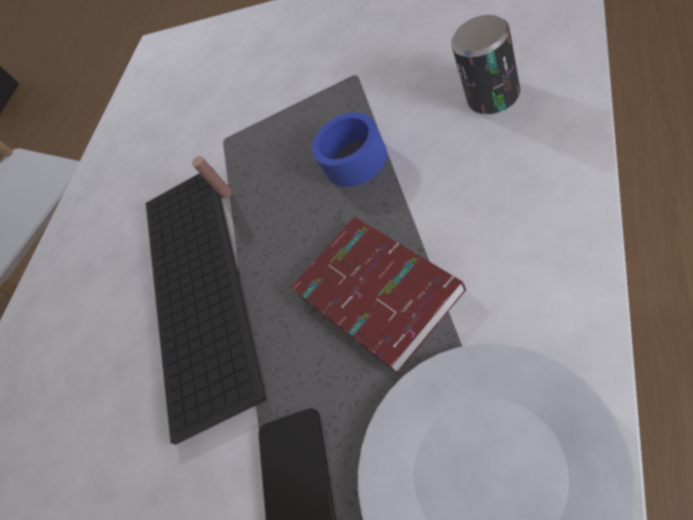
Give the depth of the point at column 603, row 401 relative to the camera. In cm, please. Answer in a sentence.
I'd estimate 51.6 centimeters.

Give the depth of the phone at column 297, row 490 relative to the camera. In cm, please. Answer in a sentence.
I'd estimate 59.6 centimeters.

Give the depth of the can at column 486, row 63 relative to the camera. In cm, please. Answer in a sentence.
I'd estimate 70.5 centimeters.

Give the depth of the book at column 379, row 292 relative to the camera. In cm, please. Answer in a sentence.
I'd estimate 67.1 centimeters.

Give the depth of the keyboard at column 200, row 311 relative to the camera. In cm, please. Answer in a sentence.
I'd estimate 77.3 centimeters.

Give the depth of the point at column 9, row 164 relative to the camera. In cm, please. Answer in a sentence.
I'd estimate 185.5 centimeters.

